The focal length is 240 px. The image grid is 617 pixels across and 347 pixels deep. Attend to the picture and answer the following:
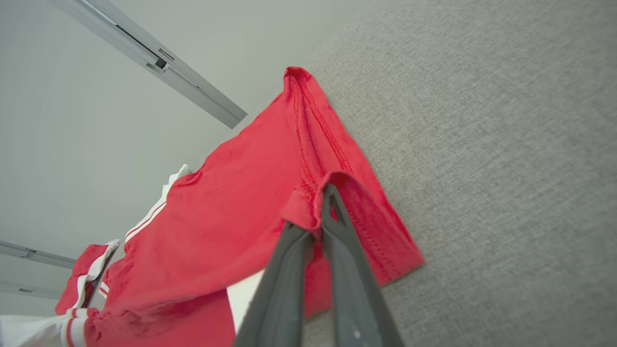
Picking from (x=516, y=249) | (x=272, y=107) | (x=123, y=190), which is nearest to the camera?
(x=516, y=249)

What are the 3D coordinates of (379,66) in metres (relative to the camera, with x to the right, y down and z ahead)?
(0.061, -0.092, 0.203)

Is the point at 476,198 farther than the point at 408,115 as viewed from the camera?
No

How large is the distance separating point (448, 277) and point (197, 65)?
664 mm

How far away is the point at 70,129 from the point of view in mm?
622

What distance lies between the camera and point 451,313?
0.098 m

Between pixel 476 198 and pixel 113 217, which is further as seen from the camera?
pixel 113 217

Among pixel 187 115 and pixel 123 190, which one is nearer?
pixel 187 115

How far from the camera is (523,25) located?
13.8 cm

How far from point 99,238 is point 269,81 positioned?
94.4cm

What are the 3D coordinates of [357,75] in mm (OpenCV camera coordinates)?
(46, -89, 217)

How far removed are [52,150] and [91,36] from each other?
38.0cm

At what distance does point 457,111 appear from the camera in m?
0.137

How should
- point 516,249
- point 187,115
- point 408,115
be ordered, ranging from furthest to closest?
point 187,115 → point 408,115 → point 516,249

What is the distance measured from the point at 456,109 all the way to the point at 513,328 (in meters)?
0.111

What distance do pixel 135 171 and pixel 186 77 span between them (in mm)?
375

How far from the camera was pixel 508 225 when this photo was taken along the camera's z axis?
0.100 meters

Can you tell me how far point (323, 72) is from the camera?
265 millimetres

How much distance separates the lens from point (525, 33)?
0.440 feet

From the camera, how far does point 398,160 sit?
0.146 meters

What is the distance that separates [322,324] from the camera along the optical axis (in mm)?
130

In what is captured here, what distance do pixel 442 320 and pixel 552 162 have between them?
84 millimetres

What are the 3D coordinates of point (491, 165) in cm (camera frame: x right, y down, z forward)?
(9.0, -0.4, 11.4)
